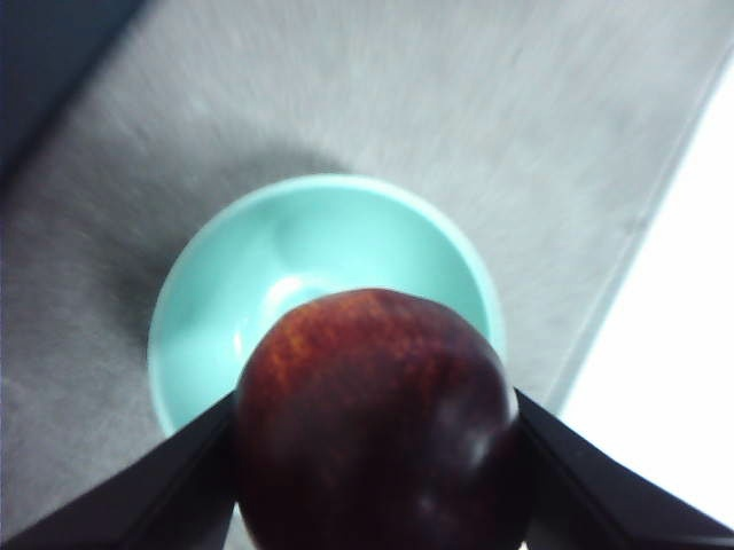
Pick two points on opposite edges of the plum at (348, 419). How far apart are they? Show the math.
True size ≈ 5.0 cm
Endpoints: (236, 419), (510, 419)
Size in the image = 510 - 236 = 274 px
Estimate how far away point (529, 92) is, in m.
0.27
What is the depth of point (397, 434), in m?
0.09
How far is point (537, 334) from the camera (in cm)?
26.3
